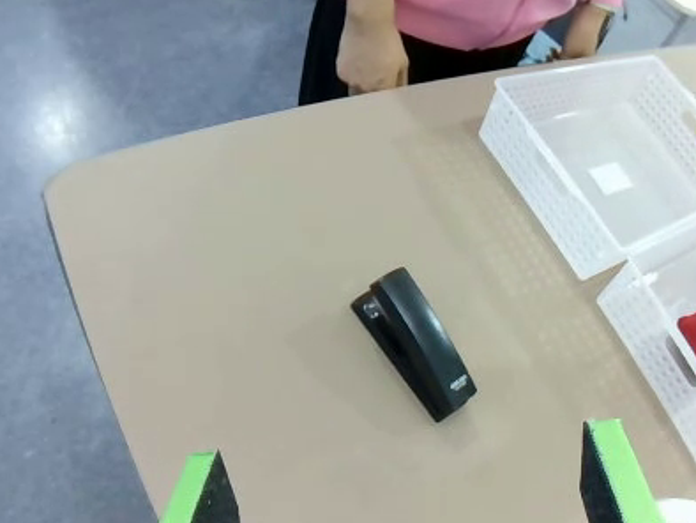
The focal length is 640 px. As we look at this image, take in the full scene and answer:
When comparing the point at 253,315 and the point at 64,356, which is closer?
the point at 253,315

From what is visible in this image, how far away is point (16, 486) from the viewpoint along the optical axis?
1138 mm

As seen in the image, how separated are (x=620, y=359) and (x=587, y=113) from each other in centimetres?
32.4

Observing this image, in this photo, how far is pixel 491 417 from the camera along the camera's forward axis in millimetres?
499

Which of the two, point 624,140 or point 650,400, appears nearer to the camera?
point 650,400

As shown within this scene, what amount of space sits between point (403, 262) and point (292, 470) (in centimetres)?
20.8

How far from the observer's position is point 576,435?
50.7cm

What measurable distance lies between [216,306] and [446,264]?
0.207 m

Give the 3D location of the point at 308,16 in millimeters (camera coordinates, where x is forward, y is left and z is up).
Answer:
(2102, 138, 843)

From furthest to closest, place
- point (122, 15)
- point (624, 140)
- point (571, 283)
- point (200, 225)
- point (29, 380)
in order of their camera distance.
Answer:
1. point (122, 15)
2. point (29, 380)
3. point (624, 140)
4. point (571, 283)
5. point (200, 225)

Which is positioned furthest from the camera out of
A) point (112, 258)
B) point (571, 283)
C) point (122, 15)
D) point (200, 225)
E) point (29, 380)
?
point (122, 15)

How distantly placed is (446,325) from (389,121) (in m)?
0.228

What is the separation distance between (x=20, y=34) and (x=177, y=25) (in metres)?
0.526

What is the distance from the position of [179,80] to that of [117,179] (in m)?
1.414

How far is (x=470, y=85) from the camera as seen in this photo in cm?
70.1

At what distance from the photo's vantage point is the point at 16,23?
182.5 centimetres

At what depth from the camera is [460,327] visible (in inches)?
21.09

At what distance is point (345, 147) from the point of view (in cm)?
60.8

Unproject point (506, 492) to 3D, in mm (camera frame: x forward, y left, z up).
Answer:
(468, -123, -179)

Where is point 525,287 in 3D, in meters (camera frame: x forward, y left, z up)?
(0.575, -0.163, -0.023)

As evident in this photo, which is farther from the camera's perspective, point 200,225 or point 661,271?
point 661,271

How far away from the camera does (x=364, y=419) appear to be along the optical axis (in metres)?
0.474

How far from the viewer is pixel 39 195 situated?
151.4 centimetres
